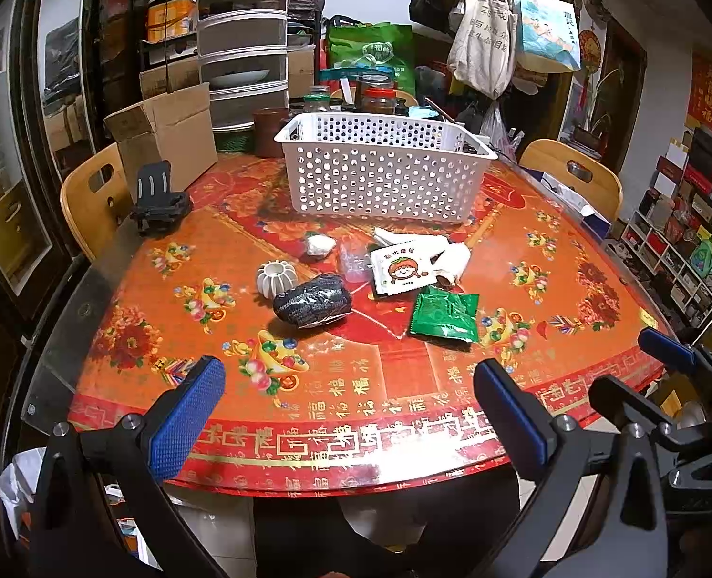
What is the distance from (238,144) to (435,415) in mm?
725

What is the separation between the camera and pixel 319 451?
20.1 centimetres

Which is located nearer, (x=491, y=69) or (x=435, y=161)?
(x=435, y=161)

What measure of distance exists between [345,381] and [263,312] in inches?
4.48

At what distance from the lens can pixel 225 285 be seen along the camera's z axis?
0.319 meters

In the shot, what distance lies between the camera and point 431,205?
395mm

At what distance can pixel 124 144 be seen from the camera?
1.167 feet

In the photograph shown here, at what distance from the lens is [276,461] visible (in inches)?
7.56

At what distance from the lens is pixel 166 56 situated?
0.711 metres

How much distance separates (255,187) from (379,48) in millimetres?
949

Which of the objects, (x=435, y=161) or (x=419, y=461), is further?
(x=435, y=161)

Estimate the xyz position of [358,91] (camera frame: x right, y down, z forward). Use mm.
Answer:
(11, -564, 705)

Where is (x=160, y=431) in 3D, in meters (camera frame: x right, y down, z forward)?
(-0.055, 0.042, 0.063)

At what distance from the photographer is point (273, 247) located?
0.375 m

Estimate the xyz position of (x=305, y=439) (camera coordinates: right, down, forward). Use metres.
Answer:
(-0.039, 0.119, 0.208)

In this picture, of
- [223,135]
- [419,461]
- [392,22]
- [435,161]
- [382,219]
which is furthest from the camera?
[392,22]

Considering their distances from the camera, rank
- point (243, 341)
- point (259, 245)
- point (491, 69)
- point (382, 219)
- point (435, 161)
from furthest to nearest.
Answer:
point (491, 69)
point (382, 219)
point (259, 245)
point (435, 161)
point (243, 341)

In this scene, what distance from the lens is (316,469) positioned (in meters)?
0.191

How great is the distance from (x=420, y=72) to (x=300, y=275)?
1257 mm

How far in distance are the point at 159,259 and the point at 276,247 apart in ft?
0.574

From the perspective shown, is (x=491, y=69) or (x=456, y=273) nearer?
(x=456, y=273)

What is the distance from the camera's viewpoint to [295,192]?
391 mm

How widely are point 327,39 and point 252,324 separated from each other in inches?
51.63
